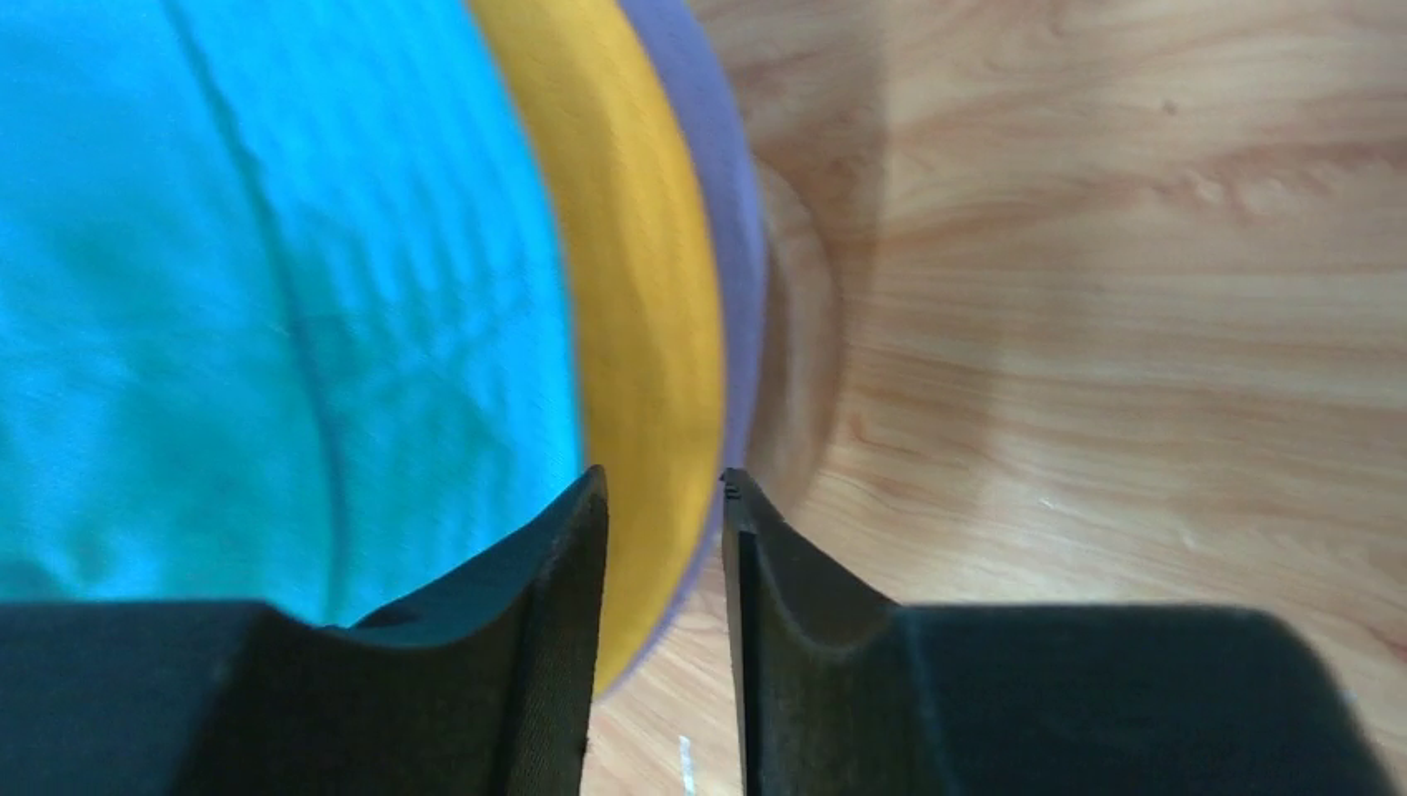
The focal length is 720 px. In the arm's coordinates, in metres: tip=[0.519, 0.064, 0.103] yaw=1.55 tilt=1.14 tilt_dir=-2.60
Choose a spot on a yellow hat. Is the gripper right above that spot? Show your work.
Yellow hat: at (573, 62)
Going straight down, the gripper lands at: (702, 483)
Error right in the image: about 0.002 m
Error up in the image: about 0.081 m
Image right, in the arm's axes = (cos(yaw), sin(yaw)) = (cos(1.55), sin(1.55)) = (0.021, 1.000)
Image up, in the arm's axes = (-sin(yaw), cos(yaw)) = (-1.000, 0.021)
Move = error right * image right + error up * image up = 0.002 * (0.021, 1.000) + 0.081 * (-1.000, 0.021) = (-0.081, 0.004) m
Goal = tip + move = (0.519, 0.064) + (-0.081, 0.004) = (0.438, 0.068) m
Length of the move = sqrt((-0.081)^2 + 0.004^2) = 0.081 m
Lined up (within 0.02 m)? 0.081 >= 0.02, so no
